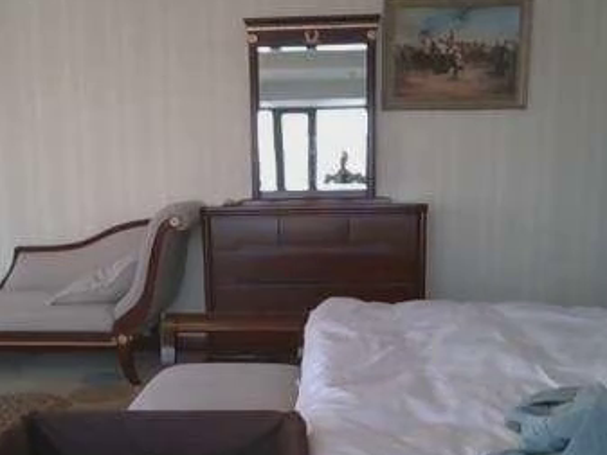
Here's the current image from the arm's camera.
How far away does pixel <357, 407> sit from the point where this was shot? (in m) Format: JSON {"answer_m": 1.138}
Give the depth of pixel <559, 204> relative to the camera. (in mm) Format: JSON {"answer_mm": 4156}
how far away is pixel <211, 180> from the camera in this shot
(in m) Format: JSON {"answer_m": 4.144}
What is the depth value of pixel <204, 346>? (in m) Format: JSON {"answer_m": 3.817}
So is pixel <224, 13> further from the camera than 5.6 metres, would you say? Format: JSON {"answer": false}
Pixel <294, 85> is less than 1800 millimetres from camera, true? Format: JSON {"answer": false}
